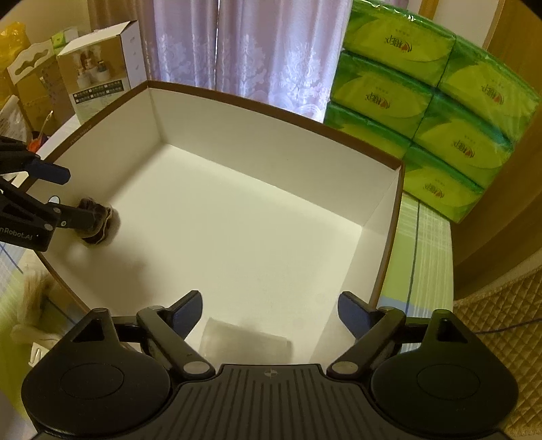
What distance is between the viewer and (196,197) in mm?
313

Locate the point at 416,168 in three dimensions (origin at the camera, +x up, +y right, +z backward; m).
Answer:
(0.093, 0.206, -0.308)

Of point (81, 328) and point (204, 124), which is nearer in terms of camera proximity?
point (81, 328)

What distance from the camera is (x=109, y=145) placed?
26.7 centimetres

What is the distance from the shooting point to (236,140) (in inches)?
11.59

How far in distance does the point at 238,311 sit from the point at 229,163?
197 millimetres

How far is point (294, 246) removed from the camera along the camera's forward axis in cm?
28.8

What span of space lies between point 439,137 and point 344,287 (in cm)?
22.9

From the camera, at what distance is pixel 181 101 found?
0.28m

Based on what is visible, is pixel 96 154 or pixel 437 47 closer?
pixel 437 47

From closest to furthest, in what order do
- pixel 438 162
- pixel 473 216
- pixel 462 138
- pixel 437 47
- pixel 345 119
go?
pixel 437 47, pixel 462 138, pixel 438 162, pixel 345 119, pixel 473 216

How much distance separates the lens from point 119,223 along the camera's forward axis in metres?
0.28

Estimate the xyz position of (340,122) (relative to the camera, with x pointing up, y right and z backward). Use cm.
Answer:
(16.1, 10.1, -33.1)

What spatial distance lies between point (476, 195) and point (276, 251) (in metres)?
0.29

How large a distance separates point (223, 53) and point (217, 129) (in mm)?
1085

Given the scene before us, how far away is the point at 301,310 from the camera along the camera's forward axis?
25.1 cm

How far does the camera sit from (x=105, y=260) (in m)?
0.26

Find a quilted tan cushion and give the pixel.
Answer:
(501,338)
